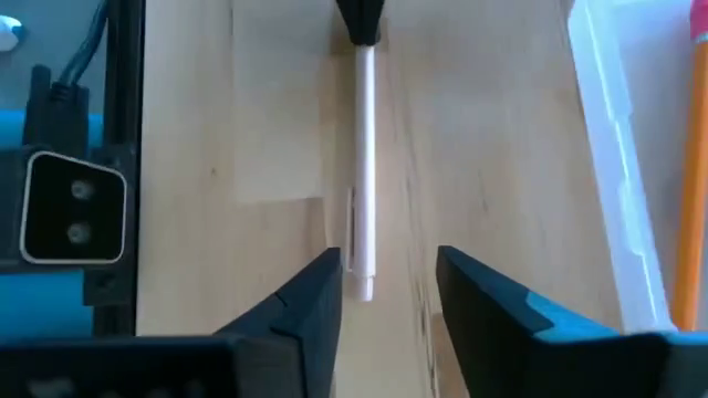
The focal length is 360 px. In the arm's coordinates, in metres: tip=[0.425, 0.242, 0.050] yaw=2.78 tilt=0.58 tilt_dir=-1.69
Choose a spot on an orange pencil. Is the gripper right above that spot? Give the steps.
Orange pencil: at (687, 287)
Going straight down, the gripper lands at: (402, 265)
Gap right in the picture ≈ 0.115 m
Gap up in the picture ≈ -0.010 m
Picture right, in the arm's axes = (cos(yaw), sin(yaw)) = (cos(2.78), sin(2.78)) = (-0.935, 0.354)
Picture up, in the arm's axes = (-sin(yaw), cos(yaw)) = (-0.354, -0.935)
Move = gap right × picture right + gap up × picture up = 0.115 × (-0.935, 0.354) + (-0.010) × (-0.354, -0.935) = (-0.104, 0.050) m
Target = tip + move = (0.425, 0.242) + (-0.104, 0.050) = (0.321, 0.292) m
Distance to move = √((-0.104)² + 0.050²) = 0.115 m
Lined up (within 0.02 m)? 0.115 ≥ 0.02, so no
